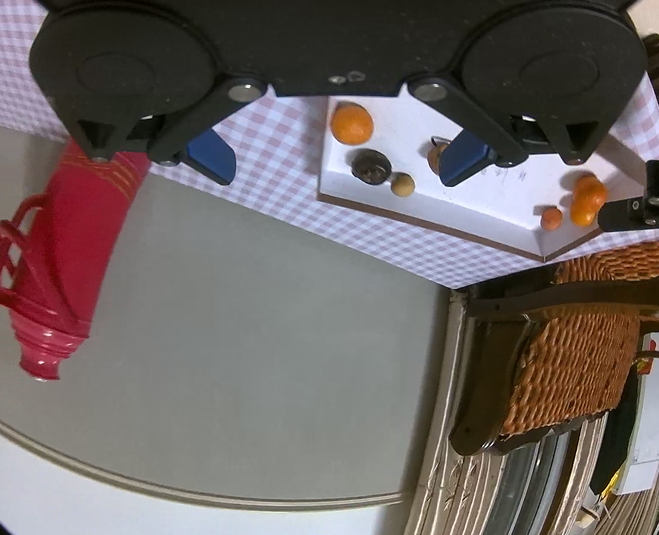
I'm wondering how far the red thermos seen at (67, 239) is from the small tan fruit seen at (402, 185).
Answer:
Roughly 0.420 meters
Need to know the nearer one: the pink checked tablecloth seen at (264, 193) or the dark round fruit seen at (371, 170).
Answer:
The dark round fruit
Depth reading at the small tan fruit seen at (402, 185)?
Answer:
Roughly 0.341 meters
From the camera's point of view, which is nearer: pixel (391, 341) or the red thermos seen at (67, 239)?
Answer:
The red thermos seen at (67, 239)
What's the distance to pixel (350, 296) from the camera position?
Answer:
Roughly 0.647 meters
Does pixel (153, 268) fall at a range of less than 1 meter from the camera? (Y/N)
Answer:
Y
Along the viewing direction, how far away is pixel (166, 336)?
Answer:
Roughly 0.471 meters
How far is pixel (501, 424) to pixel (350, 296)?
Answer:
Roughly 0.464 meters
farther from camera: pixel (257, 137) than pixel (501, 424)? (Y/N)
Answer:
N
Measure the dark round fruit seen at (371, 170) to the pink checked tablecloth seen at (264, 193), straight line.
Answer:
Roughly 0.205 meters
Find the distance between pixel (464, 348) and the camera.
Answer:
Roughly 0.698 meters
